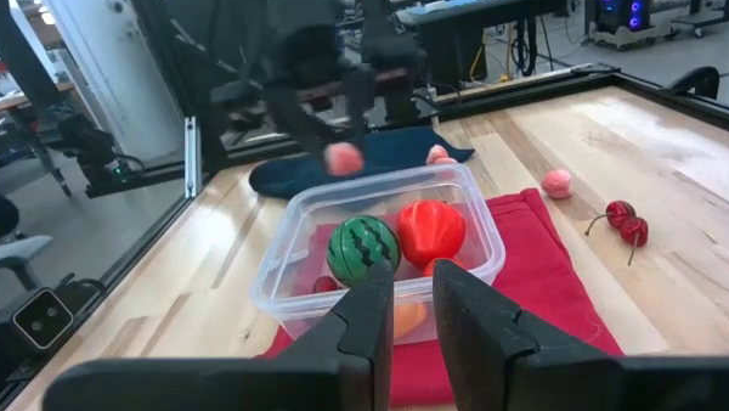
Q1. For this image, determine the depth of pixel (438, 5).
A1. 1.094 m

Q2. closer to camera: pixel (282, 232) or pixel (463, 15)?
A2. pixel (282, 232)

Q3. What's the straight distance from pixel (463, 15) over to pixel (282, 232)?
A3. 0.915 m

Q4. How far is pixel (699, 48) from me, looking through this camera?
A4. 3.102 m

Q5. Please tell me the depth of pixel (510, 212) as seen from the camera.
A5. 0.382 m

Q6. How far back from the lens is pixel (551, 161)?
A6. 0.475 m

